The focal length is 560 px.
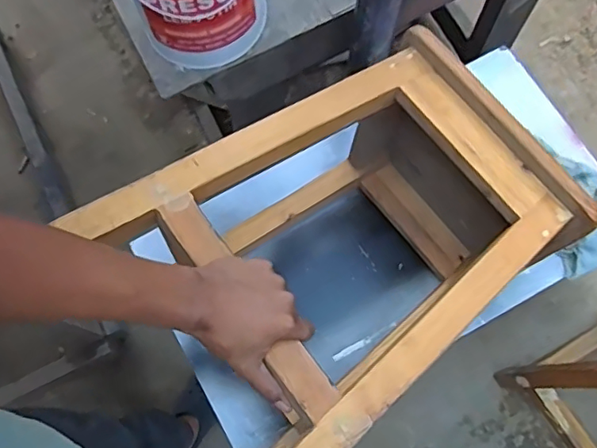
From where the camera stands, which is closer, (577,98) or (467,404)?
(467,404)

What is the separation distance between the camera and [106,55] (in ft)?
5.425

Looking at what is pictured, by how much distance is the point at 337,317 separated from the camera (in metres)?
0.839

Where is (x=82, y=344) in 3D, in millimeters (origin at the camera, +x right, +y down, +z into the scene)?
(-528, 294, 1304)

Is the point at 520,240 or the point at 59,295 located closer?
the point at 59,295

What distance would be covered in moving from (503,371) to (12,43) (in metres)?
1.639

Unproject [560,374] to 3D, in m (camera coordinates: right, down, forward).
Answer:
(0.500, 0.294, 1.104)

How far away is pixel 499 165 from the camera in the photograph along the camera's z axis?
0.615m

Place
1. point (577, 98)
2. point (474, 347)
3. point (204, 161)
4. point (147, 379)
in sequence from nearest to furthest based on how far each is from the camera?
point (204, 161) → point (147, 379) → point (474, 347) → point (577, 98)

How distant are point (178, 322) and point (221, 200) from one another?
0.456 m

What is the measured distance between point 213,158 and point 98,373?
0.883 m

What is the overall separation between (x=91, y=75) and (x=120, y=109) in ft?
0.529

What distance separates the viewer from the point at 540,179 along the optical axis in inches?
23.91

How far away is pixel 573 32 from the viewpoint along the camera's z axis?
5.655 ft

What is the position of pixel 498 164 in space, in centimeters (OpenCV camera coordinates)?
(20.8, -6.0, 61.5)

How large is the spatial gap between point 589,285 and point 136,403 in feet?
3.662

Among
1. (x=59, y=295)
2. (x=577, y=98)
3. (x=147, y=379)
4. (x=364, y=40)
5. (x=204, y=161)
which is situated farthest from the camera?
(x=577, y=98)

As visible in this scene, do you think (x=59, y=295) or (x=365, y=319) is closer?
(x=59, y=295)

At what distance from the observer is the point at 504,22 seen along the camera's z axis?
1.201m

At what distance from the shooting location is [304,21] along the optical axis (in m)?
0.820

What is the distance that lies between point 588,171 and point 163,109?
107.4 cm

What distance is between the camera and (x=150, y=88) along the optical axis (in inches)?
62.75

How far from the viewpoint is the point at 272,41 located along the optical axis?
812mm
